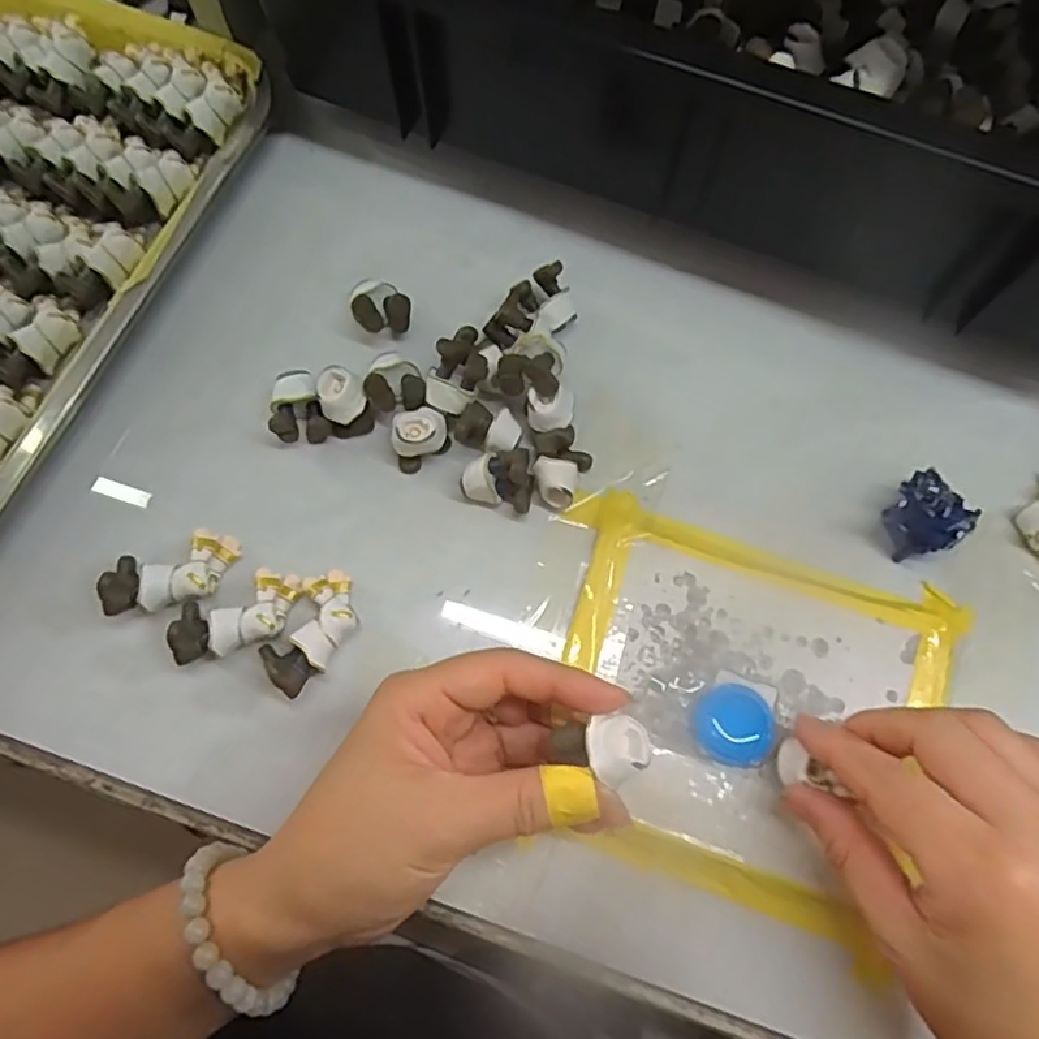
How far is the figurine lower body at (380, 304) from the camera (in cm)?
33.1
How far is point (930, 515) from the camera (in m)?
0.285
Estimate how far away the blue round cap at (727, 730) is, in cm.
28.1
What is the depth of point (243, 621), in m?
0.276
